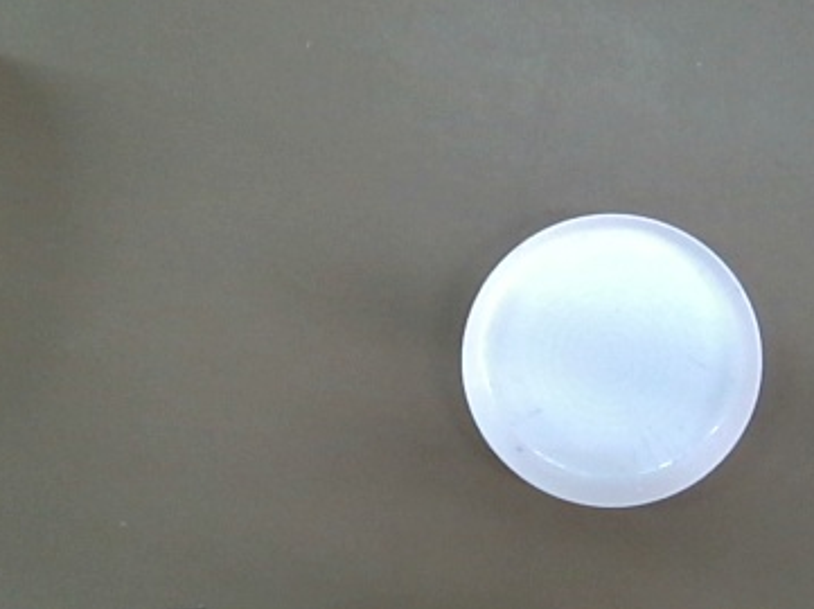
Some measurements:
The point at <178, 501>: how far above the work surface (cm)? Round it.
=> ~0 centimetres
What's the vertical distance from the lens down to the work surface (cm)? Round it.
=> ~55 centimetres
